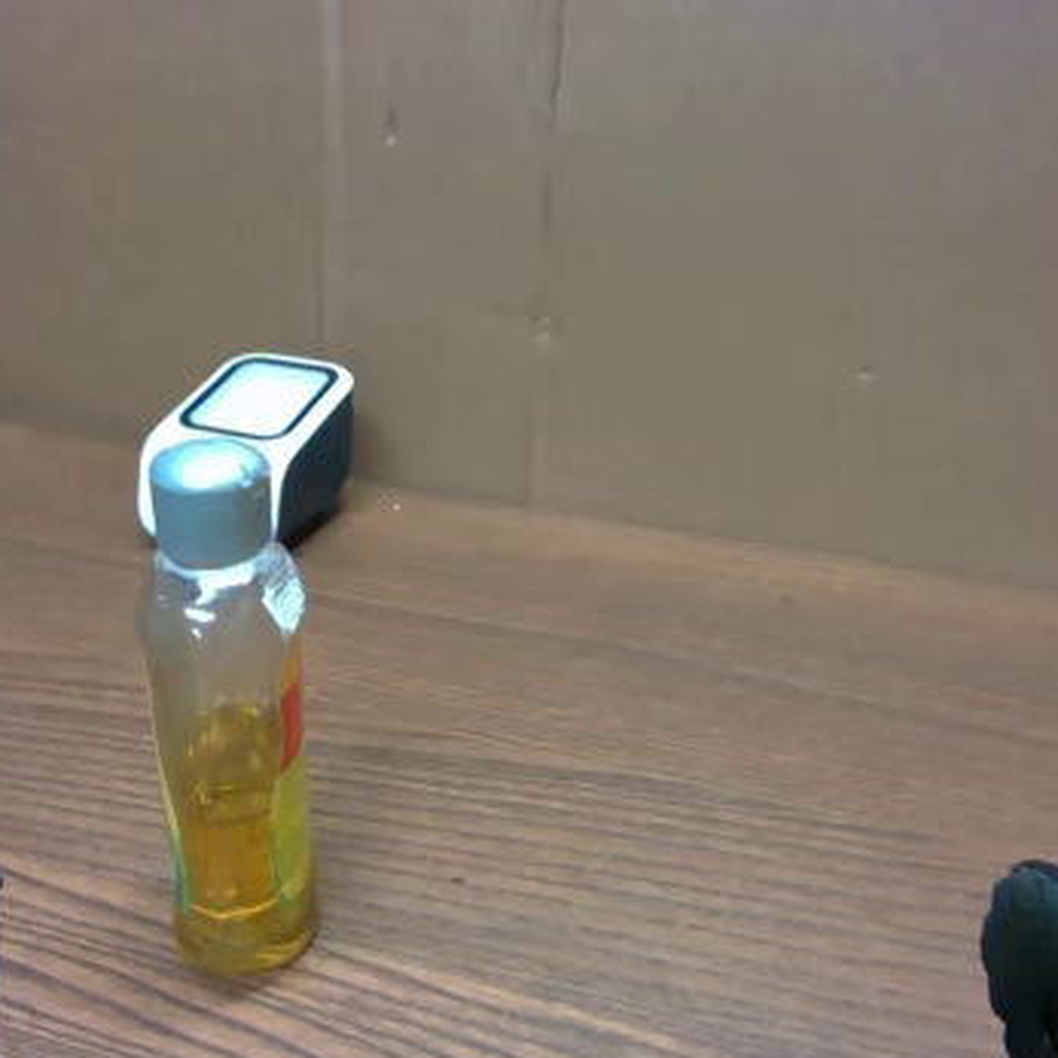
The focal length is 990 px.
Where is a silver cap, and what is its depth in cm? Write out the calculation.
Position in the image: (208, 474)
Edges: (207, 439), (215, 564)
Apparent span = √((215 - 207)² + (564 - 439)²) = 125 px
True span ≈ 3.3 cm
Depth = focal length · true span / apparent span = 990 · 3.3 / 125 = 26.1 cm
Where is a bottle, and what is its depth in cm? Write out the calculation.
Position in the image: (224, 608)
Edges: (153, 709), (299, 703)
Apparent span = √((299 - 153)² + (709 - 703)²) = 146 px
True span ≈ 4.0 cm
Depth = focal length · true span / apparent span = 990 · 4.0 / 146 = 27.1 cm
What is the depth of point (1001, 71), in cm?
49.7
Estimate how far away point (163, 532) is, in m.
0.260
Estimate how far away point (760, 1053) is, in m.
0.294
